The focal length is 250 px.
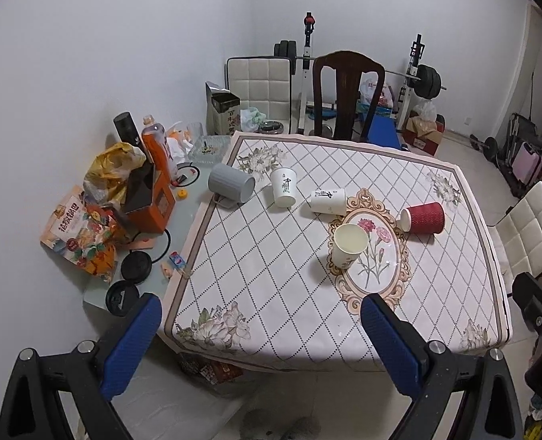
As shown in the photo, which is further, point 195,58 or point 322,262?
point 195,58

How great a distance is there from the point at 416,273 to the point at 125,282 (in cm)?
70.4

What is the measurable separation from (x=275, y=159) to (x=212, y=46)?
888 millimetres

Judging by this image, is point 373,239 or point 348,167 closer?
point 373,239

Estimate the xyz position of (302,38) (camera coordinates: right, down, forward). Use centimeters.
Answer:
(31.2, -167.2, 180.3)

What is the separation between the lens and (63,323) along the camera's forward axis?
0.413 meters

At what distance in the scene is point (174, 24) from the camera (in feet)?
2.287

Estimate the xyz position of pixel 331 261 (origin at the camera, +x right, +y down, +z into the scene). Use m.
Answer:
(0.140, 0.096, 0.549)

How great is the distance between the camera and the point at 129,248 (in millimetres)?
576

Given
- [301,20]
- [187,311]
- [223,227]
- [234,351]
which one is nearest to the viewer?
[234,351]

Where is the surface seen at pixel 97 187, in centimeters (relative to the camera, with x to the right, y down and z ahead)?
(-44.1, -8.6, 51.2)

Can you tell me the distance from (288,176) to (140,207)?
1.222ft

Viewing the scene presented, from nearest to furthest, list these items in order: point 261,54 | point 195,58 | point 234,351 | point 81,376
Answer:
point 81,376 < point 234,351 < point 195,58 < point 261,54

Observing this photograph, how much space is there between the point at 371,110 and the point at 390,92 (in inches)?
42.13

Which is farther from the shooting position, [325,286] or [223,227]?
[223,227]

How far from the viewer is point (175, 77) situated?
0.829 m

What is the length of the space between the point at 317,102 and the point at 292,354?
4.231ft

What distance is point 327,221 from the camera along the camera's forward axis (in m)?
0.619

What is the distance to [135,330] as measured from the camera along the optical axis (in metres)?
0.080

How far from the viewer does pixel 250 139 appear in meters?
0.847

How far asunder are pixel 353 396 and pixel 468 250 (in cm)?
83.6

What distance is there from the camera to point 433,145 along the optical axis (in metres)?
1.940

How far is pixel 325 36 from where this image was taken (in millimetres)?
1760
